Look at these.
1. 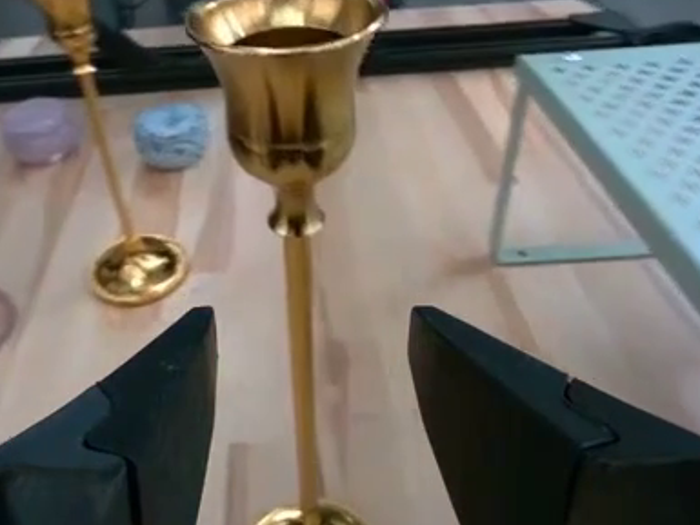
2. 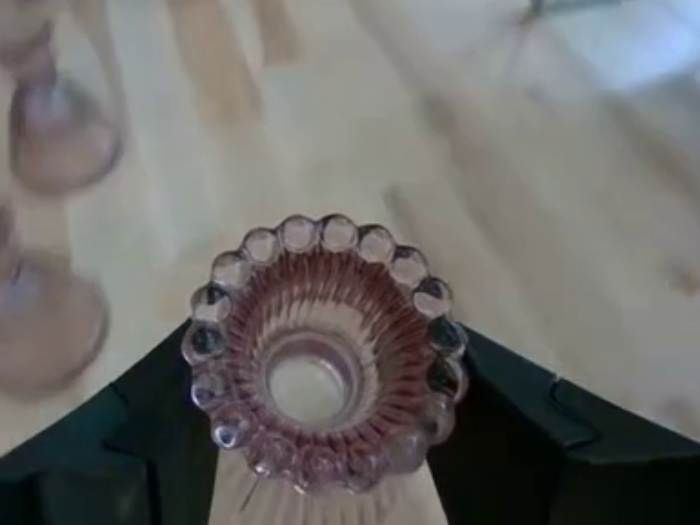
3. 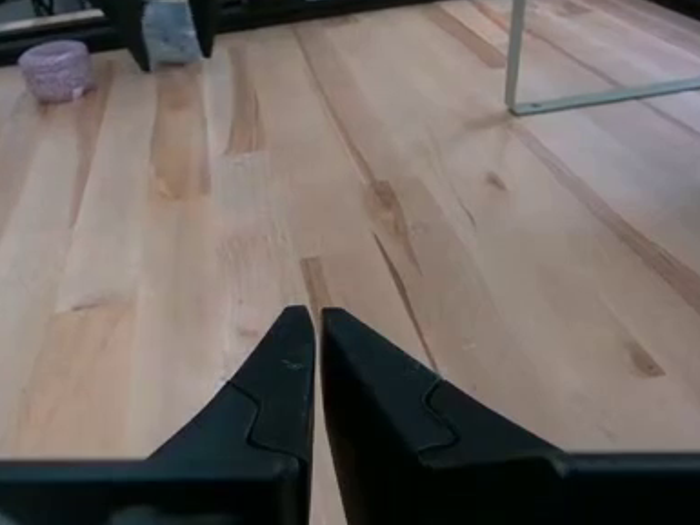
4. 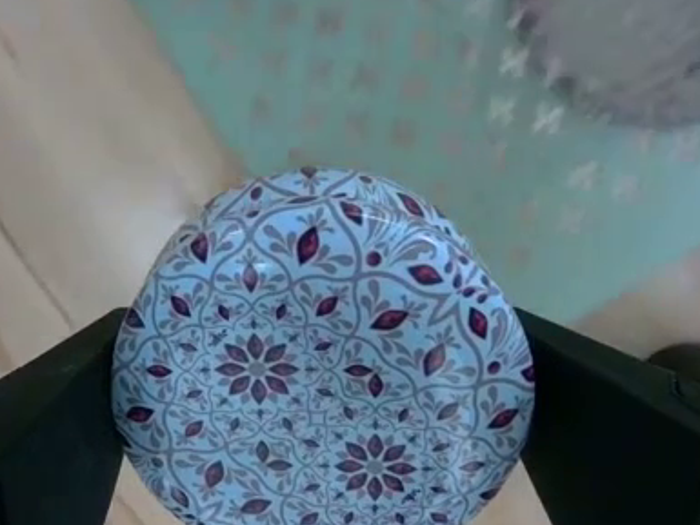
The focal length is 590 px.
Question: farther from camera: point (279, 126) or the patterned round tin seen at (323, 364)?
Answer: point (279, 126)

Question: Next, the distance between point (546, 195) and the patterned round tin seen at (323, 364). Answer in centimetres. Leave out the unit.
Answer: 23.3

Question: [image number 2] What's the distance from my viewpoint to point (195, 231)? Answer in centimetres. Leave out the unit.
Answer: 32.2

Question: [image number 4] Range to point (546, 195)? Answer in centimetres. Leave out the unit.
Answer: 29.0

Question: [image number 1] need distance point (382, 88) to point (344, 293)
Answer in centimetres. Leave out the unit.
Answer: 28.7

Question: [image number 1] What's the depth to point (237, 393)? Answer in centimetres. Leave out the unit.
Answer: 32.1

